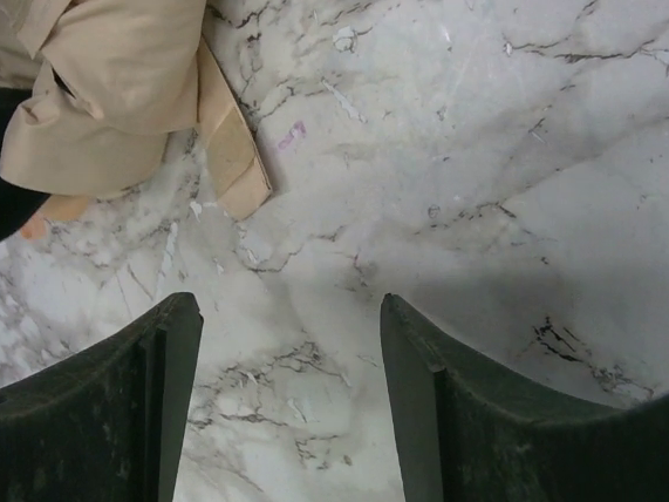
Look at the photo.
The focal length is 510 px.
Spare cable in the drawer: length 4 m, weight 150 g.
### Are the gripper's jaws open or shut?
Open

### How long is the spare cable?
The spare cable is 4 m long.

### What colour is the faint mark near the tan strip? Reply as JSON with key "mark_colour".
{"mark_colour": "purple"}

### Is it the case that pixel (125, 354) is closer to the camera than pixel (42, 67)? Answer in JSON.
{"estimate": true}

### What's the 3D distance pixel (125, 354) to the point near (100, 63) in centimeters? Answer in JSON.
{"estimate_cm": 10.0}

### camera distance: the point near (100, 63) less than pixel (210, 372)? Answer in JSON.
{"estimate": true}

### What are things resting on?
A white and grey marble-look surface

